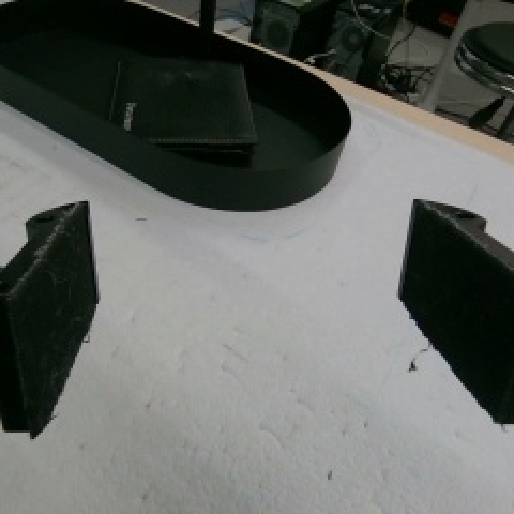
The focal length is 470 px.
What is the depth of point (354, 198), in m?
0.289
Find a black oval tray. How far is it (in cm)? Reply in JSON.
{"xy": [52, 46], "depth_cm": 39.2}
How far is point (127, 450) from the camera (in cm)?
16.8
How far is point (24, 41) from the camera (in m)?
0.388
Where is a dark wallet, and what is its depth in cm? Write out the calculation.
Location: (183, 97)
Edges: (112, 101), (249, 108)
Apparent size = sqrt((249 - 112)**2 + (108 - 101)**2) = 137 px
Real size ~ 9.3 cm
Depth = focal length * real size / apparent size = 470 * 9.3 / 137 = 31.9 cm
